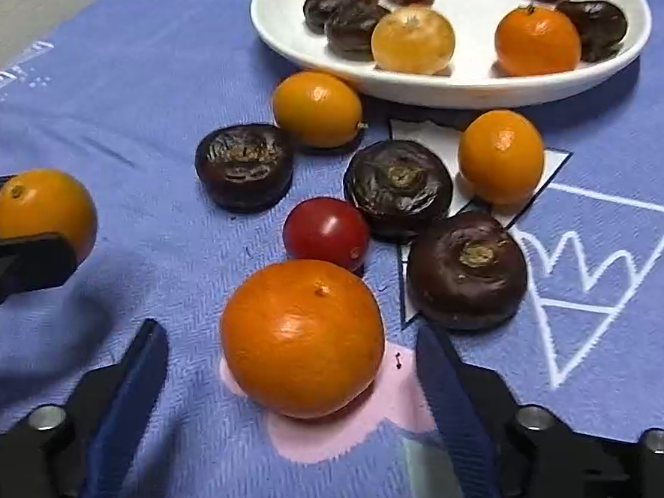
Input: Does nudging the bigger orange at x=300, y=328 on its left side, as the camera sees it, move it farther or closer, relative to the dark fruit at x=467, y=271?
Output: closer
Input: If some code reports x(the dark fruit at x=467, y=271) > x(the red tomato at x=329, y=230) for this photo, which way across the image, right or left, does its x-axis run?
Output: right
